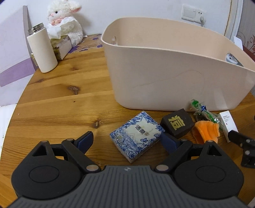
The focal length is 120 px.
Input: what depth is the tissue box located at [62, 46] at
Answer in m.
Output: 0.329
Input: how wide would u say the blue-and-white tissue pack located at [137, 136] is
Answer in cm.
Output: 6.3
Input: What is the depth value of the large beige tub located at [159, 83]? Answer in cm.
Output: 14.0
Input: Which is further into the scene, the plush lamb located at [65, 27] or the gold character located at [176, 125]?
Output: plush lamb
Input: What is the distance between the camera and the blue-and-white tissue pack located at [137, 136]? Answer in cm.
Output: 15.1
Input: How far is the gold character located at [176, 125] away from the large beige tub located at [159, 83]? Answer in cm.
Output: 6.1
